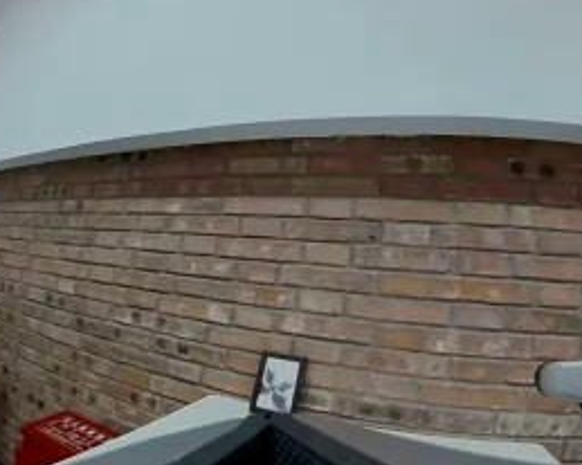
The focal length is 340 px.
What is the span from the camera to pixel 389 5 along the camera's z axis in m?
0.74

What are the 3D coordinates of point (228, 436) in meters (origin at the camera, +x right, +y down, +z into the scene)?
(-0.018, 0.062, 0.092)

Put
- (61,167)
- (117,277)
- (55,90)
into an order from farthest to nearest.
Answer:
(61,167), (55,90), (117,277)

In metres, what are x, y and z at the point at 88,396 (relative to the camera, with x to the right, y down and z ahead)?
(-0.658, 0.543, 0.934)

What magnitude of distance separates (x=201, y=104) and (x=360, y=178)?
0.45 m

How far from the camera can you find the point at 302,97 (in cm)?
75.9

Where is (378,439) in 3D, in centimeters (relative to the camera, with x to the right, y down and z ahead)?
(2.7, 6.2, 9.2)

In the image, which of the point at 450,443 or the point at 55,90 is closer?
the point at 450,443

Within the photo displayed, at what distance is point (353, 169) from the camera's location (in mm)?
842

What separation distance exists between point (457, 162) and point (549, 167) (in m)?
0.23

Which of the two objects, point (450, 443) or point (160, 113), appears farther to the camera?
point (160, 113)

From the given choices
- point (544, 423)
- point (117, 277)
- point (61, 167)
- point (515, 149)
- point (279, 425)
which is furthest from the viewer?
point (61, 167)

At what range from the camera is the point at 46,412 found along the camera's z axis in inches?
38.51

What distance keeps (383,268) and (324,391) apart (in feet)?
1.05

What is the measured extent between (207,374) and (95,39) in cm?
124.2

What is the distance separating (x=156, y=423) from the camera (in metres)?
0.59

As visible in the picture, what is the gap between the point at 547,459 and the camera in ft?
1.74

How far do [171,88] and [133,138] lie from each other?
0.18 m

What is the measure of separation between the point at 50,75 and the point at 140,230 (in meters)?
0.81

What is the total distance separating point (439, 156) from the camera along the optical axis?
2.587ft

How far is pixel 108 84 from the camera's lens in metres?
0.97

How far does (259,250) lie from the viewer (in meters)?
0.87

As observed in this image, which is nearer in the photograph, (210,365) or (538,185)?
(538,185)
